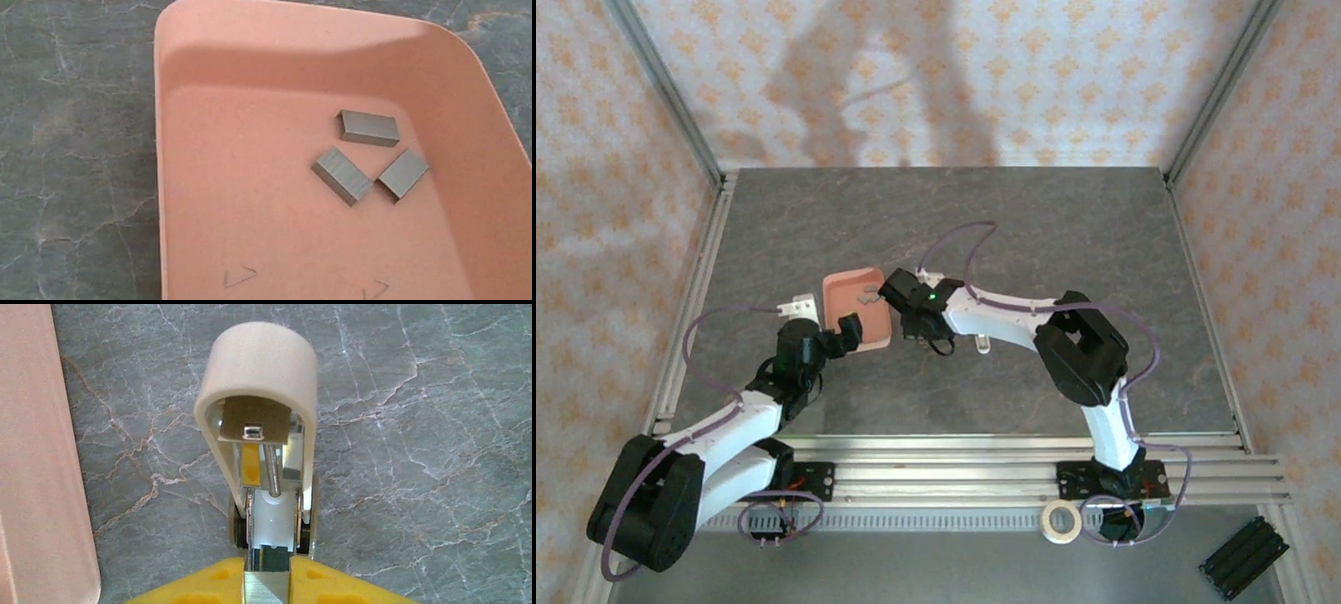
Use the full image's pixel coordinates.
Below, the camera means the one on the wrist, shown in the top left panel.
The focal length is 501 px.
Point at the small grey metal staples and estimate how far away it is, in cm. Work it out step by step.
Pixel: (342, 175)
Edges: (321, 154), (362, 196)
Size in the image = √((362 − 321)² + (196 − 154)²) = 59 px
Real size ≈ 2.3 cm
Distance = focal length × real size / size in the image = 501 × 2.3 / 59 = 19.5 cm
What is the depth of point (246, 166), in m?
0.20
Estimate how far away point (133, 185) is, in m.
0.18
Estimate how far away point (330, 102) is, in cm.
22.6
